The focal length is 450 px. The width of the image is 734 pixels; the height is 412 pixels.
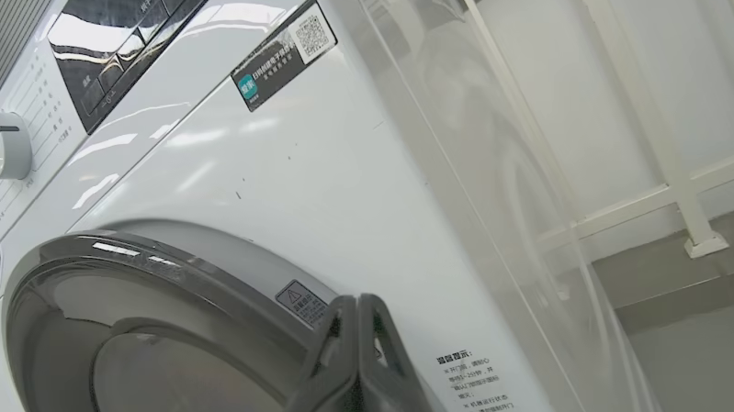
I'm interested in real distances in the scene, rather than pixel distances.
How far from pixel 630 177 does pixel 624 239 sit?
182 mm

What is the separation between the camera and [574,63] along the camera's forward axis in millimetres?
1130

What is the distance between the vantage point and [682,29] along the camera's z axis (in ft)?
3.398

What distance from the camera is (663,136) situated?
1.077 m

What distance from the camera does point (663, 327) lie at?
3.200 ft

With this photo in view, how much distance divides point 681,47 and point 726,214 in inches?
16.56

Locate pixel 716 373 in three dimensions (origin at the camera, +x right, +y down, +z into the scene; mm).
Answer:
(625, 299, 793)

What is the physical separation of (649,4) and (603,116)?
0.240 m

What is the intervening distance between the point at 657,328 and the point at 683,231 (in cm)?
31.8

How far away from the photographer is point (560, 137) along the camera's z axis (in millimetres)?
1179

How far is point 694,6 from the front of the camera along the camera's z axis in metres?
1.018

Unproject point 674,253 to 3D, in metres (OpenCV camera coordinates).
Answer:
(0.751, 0.118, 1.132)

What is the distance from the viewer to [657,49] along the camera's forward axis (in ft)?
3.465

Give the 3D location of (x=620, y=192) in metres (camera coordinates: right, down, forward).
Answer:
(0.619, -0.031, 1.157)

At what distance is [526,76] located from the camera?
1177 millimetres

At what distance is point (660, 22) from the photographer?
104.5 cm
